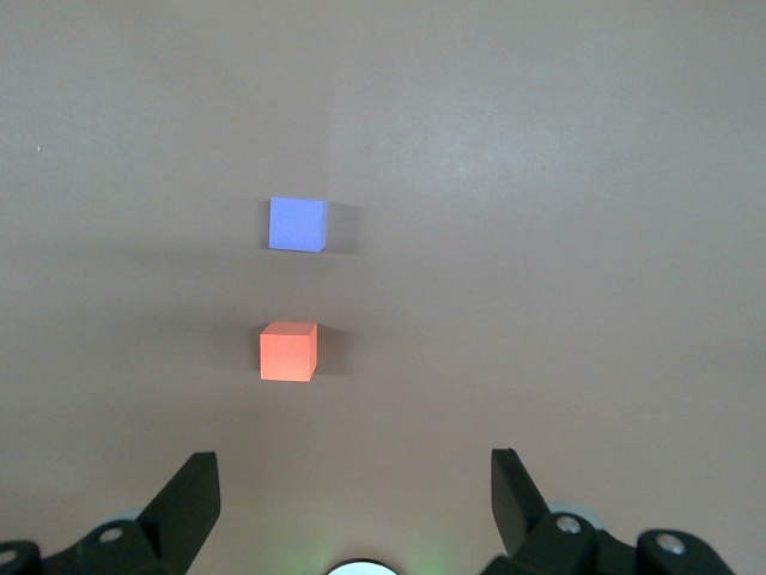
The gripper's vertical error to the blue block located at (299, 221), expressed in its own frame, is 95 millimetres up.
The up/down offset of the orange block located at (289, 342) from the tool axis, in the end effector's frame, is 54 millimetres down.
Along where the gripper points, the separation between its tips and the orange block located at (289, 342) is 413 millimetres.
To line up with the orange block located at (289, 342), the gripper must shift left.
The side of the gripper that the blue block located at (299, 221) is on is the left.
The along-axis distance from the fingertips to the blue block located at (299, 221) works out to 398 millimetres.
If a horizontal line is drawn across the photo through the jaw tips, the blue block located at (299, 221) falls above it.
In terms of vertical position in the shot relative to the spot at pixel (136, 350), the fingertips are further down.
